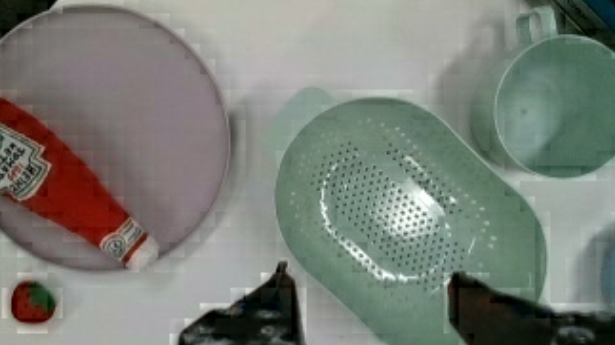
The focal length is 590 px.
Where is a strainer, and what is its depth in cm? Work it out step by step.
Pixel: (406, 220)
Edges: (338, 299), (475, 155)
Apparent size = sqrt((475 - 338)**2 + (299 - 155)**2) = 199 px
Actual size ~ 16.9 cm
Distance = focal length * actual size / apparent size = 590 * 16.9 / 199 = 50.1 cm
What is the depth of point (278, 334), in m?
0.12
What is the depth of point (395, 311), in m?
0.51
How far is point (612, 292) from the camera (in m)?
0.56
